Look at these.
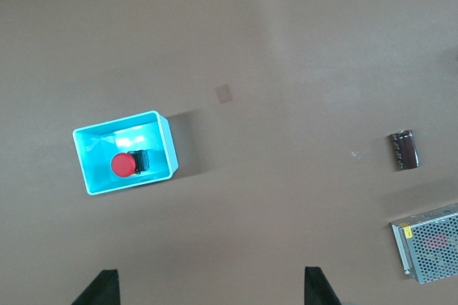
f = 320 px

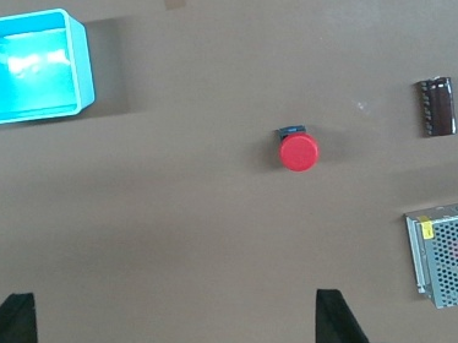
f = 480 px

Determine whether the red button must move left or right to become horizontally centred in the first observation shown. right
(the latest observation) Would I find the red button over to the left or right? right
